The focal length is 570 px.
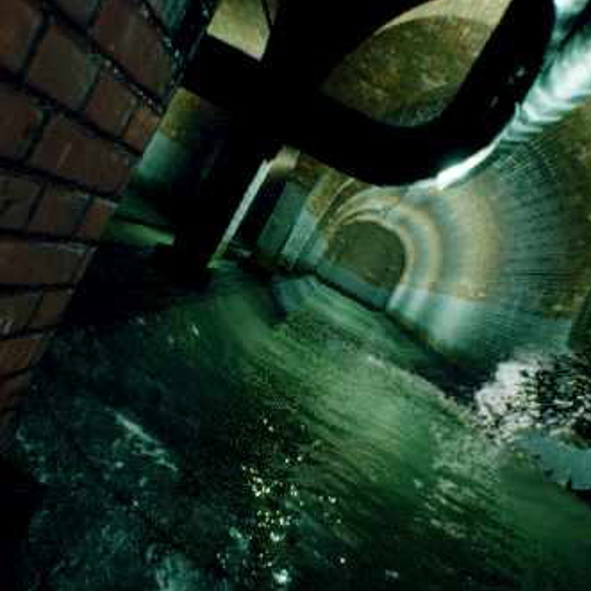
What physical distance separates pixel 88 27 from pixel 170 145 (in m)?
17.0

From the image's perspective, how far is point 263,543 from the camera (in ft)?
8.02

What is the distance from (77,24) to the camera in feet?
2.30

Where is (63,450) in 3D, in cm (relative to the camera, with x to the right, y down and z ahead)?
(-84, 56, 199)

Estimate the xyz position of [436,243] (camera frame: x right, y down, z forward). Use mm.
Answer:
(5430, -1979, 22829)

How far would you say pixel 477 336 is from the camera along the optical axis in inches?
515

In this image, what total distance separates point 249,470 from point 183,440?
17.2 inches

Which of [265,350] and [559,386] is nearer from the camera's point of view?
[265,350]

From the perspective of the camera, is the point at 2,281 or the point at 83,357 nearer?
the point at 2,281

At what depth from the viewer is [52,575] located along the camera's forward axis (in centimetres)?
153

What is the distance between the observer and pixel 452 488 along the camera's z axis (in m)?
5.56

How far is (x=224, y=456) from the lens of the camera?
9.96 ft

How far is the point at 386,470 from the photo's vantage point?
5.02 m

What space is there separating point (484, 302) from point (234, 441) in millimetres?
11691

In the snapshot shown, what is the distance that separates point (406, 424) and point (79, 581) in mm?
6383

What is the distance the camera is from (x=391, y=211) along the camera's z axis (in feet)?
83.9

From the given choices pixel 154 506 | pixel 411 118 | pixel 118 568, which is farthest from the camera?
pixel 411 118

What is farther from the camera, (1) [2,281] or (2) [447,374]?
(2) [447,374]

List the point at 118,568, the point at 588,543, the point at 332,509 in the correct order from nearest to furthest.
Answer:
the point at 118,568 → the point at 332,509 → the point at 588,543

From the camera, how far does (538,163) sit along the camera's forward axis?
1048 cm

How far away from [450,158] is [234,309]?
8.92 ft

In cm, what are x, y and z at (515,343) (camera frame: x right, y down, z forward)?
(394, 90, 1064)

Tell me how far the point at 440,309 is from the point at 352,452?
46.3 ft
